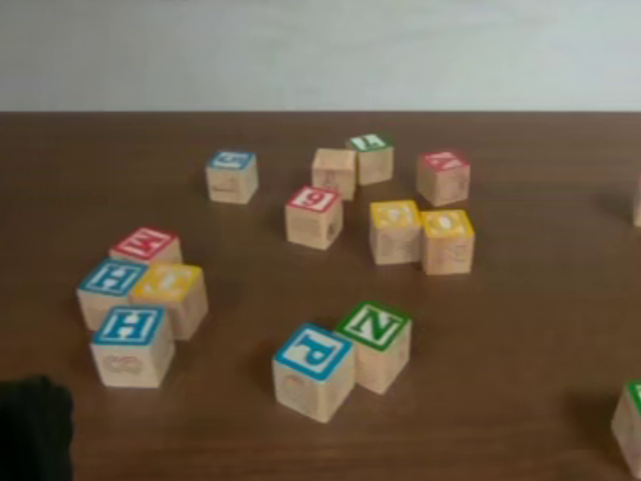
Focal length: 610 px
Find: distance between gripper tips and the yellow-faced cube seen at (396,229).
29.5 cm
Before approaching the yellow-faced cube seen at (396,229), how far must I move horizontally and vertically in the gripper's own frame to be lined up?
right: 2.0 cm, down: 12.2 cm
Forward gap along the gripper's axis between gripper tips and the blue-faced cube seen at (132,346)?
16.0 cm
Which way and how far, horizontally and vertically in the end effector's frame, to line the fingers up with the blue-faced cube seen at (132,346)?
left: 11.4 cm, down: 12.6 cm
